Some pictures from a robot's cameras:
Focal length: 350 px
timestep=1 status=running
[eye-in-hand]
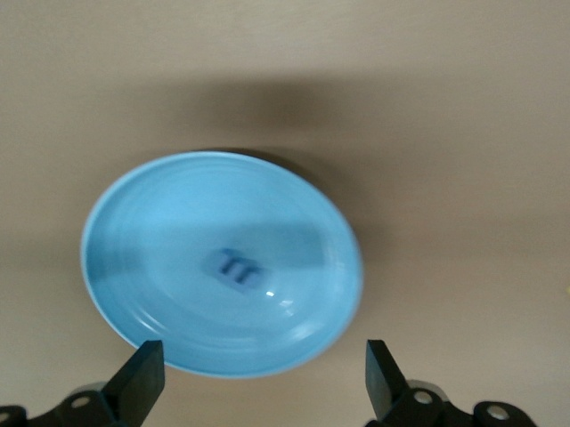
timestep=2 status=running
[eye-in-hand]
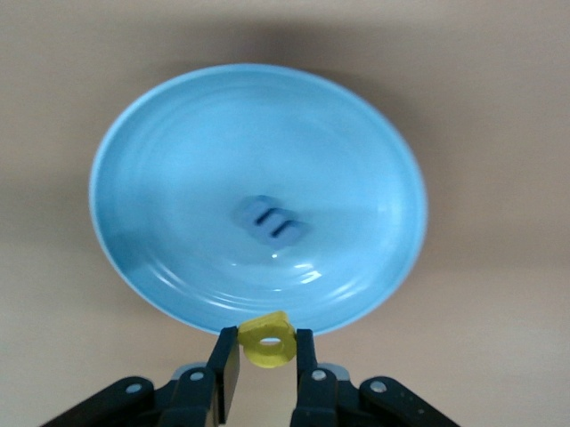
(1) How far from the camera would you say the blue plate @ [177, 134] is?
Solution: 0.194 m
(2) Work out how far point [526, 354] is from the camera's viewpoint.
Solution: 0.307 m
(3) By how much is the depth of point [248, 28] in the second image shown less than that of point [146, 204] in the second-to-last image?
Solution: 0.069 m
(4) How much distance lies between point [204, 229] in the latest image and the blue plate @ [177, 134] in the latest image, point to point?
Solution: 0.067 m
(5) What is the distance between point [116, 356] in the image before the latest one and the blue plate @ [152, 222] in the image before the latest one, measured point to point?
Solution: 0.153 m
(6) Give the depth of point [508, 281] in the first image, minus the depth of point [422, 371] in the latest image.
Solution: -0.045 m
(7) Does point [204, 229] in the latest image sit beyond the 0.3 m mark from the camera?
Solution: no
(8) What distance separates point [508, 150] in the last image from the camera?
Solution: 0.203 m
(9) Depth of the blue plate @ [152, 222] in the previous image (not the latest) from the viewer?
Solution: 0.248 m
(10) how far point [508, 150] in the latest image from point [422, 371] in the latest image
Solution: 0.221 m
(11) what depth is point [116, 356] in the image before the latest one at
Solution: 0.314 m
